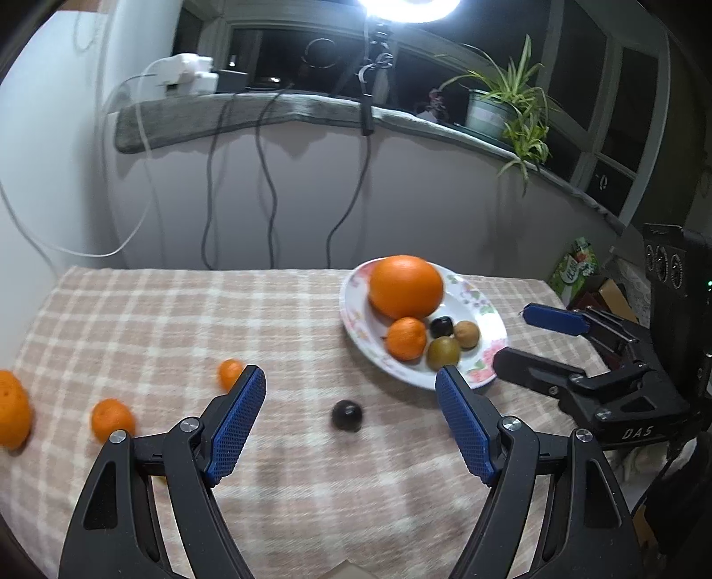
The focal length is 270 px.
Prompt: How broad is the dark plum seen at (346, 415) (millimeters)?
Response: 23 millimeters.

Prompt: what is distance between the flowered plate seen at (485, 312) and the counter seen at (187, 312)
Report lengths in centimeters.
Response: 31.8 centimeters.

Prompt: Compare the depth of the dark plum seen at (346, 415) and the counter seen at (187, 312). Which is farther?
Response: The counter.

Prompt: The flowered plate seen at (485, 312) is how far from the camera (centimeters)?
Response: 28.3 centimeters.

